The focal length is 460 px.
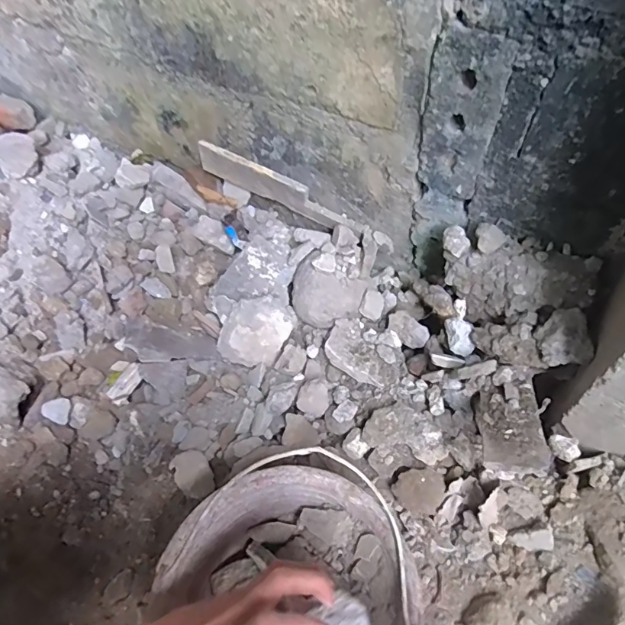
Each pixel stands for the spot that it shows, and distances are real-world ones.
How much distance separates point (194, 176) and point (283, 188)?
0.192 meters

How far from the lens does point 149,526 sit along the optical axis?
0.614 meters

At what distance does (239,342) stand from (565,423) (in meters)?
0.441

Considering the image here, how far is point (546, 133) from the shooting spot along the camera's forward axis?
1.511 feet

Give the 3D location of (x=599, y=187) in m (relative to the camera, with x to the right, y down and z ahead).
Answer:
(0.297, -0.128, 0.470)

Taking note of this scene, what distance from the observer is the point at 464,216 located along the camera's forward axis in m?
0.586

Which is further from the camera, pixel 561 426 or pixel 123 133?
pixel 123 133

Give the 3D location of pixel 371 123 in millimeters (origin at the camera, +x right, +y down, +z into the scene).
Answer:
(72, -224, 565)

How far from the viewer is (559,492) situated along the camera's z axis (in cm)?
52.6

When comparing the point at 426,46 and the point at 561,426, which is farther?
the point at 561,426

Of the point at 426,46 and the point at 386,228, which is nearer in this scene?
the point at 426,46

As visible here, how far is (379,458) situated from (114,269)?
501 millimetres

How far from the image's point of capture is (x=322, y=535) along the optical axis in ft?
1.523

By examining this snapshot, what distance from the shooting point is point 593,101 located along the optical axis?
419mm

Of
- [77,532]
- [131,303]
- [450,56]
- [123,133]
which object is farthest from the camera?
[123,133]

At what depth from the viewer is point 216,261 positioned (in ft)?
2.509

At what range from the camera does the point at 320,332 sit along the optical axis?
26.86 inches

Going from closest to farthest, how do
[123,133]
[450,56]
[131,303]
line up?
[450,56] → [131,303] → [123,133]

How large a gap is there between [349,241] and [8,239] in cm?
50.8

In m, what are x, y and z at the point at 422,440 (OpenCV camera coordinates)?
(0.134, 0.157, 0.542)

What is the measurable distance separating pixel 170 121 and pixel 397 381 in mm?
532

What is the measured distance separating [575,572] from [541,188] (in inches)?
16.94

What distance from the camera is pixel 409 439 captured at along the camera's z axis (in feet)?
1.789
